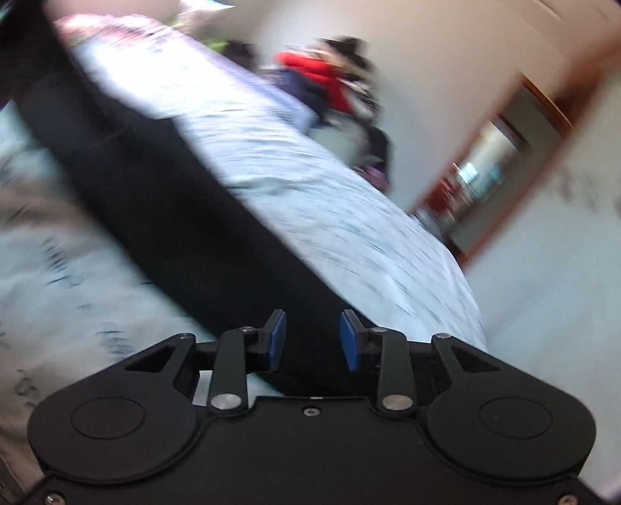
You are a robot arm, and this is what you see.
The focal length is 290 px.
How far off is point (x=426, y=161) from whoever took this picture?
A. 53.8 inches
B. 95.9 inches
B. 95.9 inches

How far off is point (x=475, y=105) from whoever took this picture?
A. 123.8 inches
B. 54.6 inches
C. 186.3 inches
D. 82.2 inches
D. 82.2 inches

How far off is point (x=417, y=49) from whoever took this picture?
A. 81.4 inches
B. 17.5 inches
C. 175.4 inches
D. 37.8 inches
A. 81.4 inches

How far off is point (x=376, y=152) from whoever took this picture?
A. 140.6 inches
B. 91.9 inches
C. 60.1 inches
B. 91.9 inches

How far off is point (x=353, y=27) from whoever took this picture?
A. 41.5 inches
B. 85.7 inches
B. 85.7 inches

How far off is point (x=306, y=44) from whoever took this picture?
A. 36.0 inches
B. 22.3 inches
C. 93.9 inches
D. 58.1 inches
C. 93.9 inches

